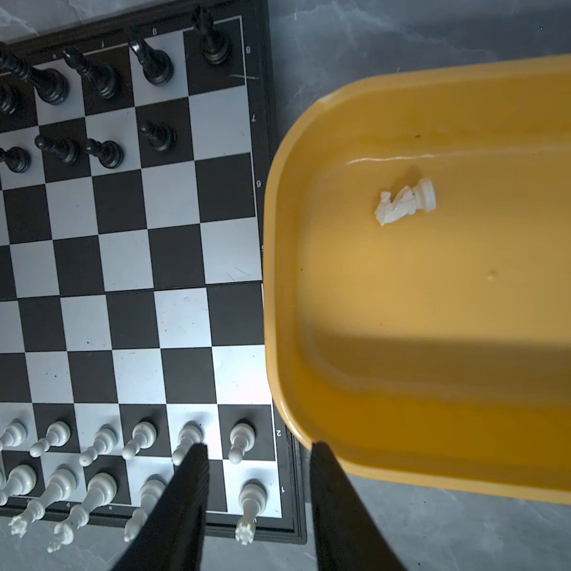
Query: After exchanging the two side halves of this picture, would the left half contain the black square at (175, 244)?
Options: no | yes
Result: no
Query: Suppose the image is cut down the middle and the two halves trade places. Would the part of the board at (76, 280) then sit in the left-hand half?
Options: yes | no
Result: no
